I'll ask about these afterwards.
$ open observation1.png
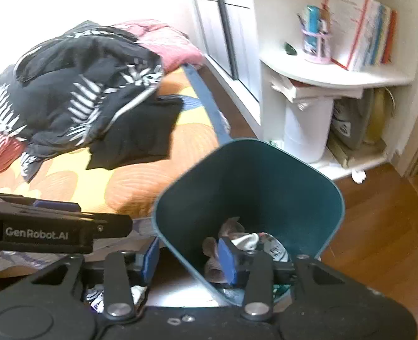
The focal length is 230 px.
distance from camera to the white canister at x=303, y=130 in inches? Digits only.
31.5
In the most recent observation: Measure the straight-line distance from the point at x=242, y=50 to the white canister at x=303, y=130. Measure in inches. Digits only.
20.7
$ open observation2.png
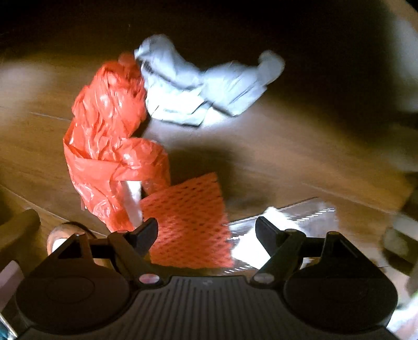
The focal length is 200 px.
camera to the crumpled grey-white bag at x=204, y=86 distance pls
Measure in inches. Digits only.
6.3
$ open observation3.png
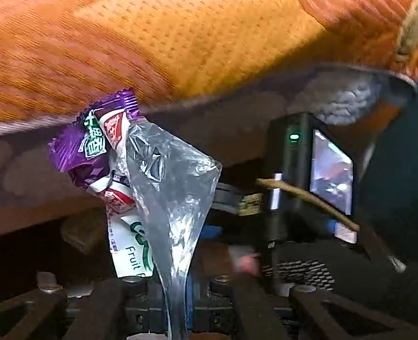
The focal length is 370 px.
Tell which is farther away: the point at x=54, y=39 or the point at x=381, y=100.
point at x=381, y=100
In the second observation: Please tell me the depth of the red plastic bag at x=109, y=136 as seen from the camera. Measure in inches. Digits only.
6.0
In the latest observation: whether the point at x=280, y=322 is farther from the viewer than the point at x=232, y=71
nope
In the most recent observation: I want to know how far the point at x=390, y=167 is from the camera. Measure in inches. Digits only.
15.0
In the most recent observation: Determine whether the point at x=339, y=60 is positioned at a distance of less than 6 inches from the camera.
nope
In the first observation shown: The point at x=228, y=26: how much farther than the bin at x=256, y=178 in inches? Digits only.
24.3
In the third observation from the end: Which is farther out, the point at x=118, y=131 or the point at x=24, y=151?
point at x=24, y=151
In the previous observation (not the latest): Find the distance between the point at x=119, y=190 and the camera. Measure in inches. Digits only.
6.7
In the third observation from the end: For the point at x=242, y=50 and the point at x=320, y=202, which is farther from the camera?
point at x=242, y=50
